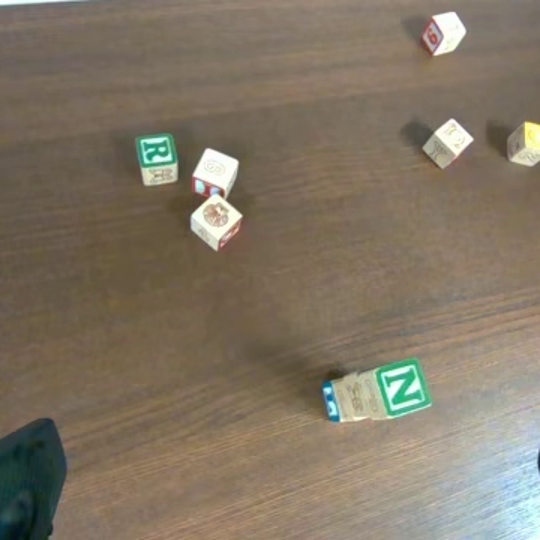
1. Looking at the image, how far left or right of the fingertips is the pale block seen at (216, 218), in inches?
left 2.8 inches
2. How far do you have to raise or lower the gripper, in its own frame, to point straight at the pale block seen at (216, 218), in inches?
down 2.5 inches
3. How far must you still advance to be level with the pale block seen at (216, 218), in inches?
11.9 inches
